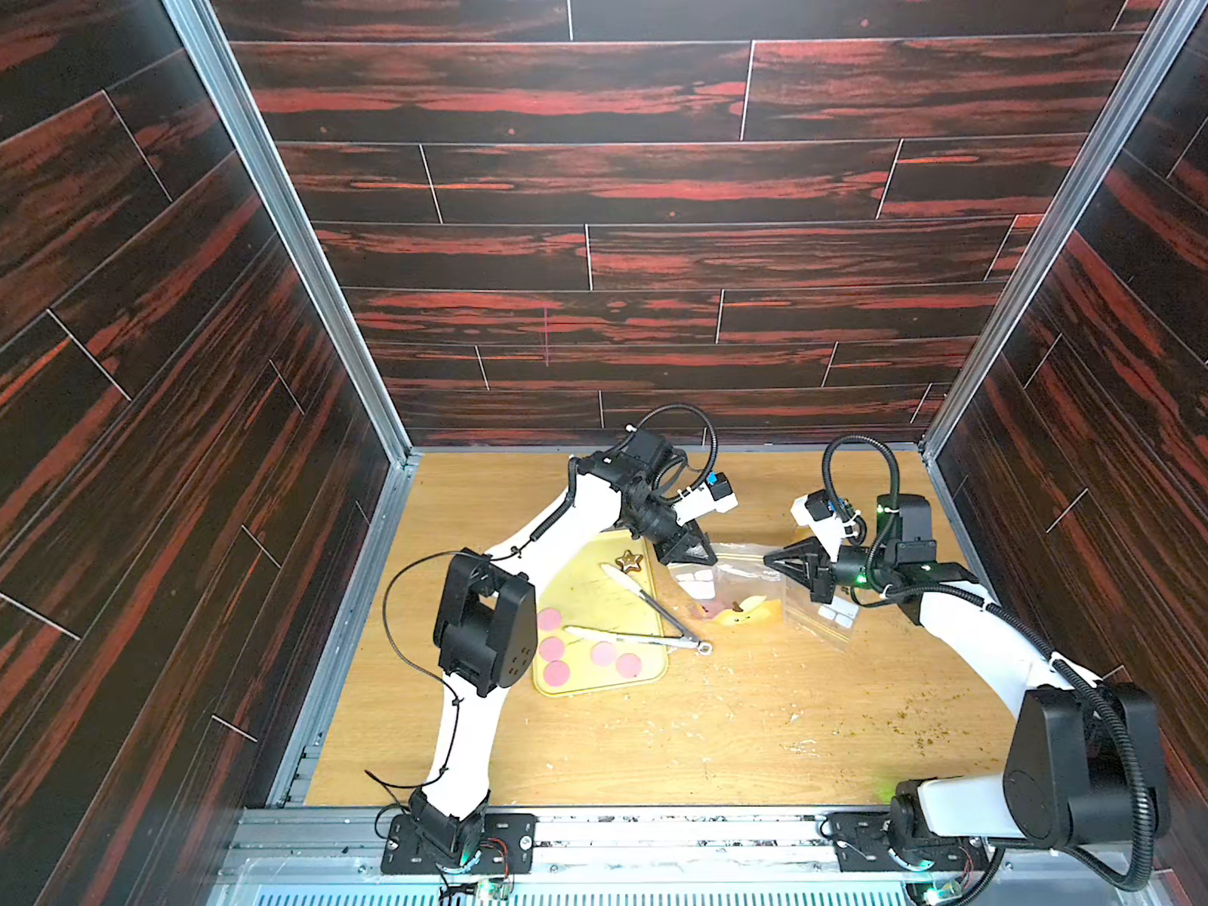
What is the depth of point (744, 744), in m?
0.839
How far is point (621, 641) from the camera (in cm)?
91.7
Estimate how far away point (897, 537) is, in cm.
69.1
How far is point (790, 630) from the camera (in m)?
0.953
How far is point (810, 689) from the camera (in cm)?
88.8
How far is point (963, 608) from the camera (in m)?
0.574
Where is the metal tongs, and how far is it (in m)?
(682, 639), 0.910 m
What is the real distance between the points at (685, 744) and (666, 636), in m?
0.170
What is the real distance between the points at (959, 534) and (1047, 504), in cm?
25.2
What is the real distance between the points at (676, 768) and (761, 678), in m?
0.196
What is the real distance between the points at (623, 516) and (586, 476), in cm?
7.1
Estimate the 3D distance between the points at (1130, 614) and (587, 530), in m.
0.742
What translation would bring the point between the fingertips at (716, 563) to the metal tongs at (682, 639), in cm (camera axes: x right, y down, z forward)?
-4.7, 13.1, 6.3
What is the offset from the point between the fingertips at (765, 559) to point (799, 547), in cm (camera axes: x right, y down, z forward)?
3.9, -2.1, -4.2
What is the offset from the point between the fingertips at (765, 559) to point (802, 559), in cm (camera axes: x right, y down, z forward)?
4.0, -0.6, -5.6
